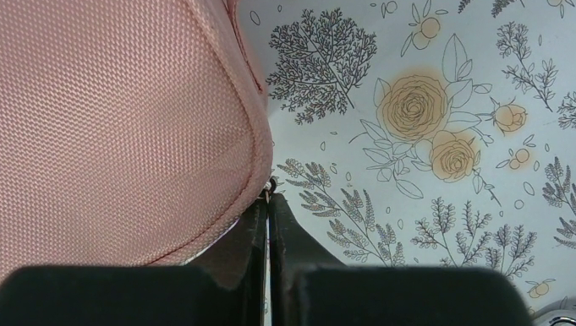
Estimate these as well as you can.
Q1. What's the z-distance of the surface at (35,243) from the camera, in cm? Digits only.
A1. 12.4

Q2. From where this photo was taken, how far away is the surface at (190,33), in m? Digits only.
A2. 0.101

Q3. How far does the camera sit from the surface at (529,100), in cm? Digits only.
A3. 21.5

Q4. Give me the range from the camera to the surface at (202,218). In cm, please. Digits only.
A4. 12.3

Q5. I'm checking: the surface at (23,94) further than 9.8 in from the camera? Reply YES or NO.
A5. NO.

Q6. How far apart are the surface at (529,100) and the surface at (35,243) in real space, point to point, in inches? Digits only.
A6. 10.0

